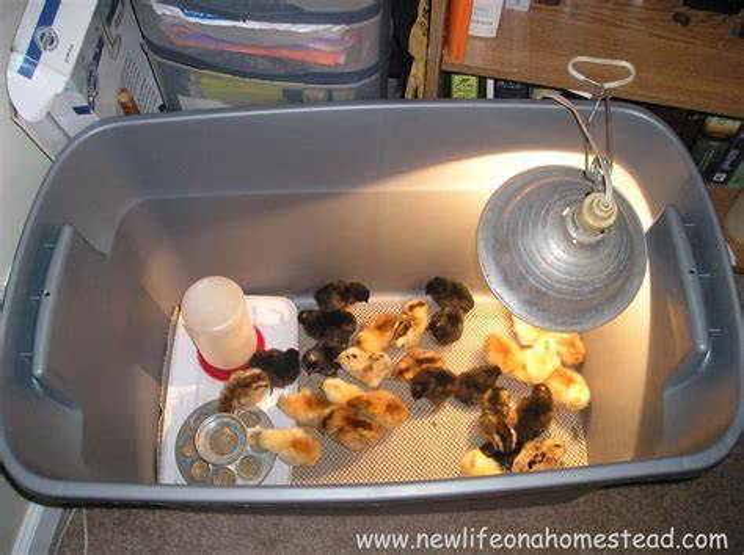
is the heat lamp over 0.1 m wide Yep
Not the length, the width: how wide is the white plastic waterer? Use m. Roughly 0.10 m.
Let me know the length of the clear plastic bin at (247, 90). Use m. Around 0.35 m long.
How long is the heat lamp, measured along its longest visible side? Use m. Roughly 0.32 m at its longest.
